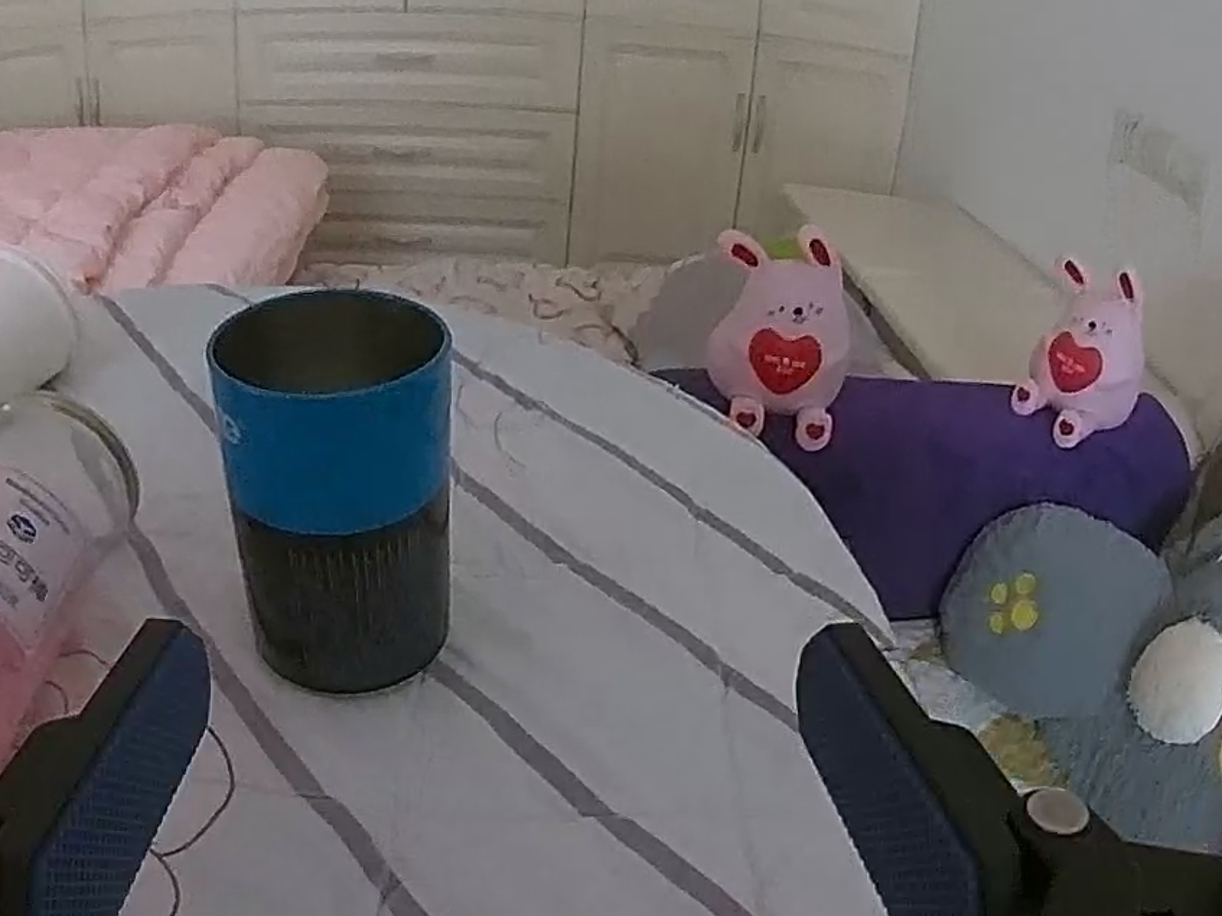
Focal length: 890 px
If the blue-and-black cup were pushed a little toward the left edge of the frame, would it get farther from the centre?

yes

With sorted(objs, key=lambda o: -o.x), would the purple cushion at pixel 919,463 appear after or before a detection at the image's centre column?

before

If this photo were flipped top to bottom, which half would the blue-and-black cup appear in, right or left?

left

